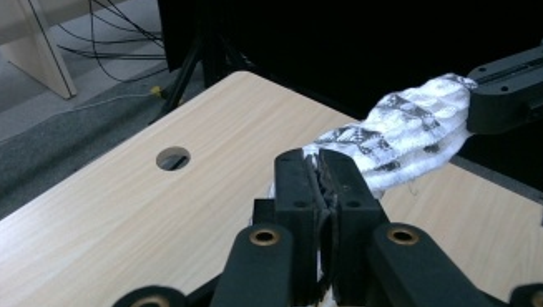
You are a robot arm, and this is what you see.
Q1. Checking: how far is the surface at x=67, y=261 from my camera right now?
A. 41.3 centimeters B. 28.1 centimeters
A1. A

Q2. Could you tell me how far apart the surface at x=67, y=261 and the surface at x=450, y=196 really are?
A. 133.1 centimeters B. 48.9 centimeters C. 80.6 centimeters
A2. B

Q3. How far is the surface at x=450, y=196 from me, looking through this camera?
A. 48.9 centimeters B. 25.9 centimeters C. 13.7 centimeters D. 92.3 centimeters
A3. A

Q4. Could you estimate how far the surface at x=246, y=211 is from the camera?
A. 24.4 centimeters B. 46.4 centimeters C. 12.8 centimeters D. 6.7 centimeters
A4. B

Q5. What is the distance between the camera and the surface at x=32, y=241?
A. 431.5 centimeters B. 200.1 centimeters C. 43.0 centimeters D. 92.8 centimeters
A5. C

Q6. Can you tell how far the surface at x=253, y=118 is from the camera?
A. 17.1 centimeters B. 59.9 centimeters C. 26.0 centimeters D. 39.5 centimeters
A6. B

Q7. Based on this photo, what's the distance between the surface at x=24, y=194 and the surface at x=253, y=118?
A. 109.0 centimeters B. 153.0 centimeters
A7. A

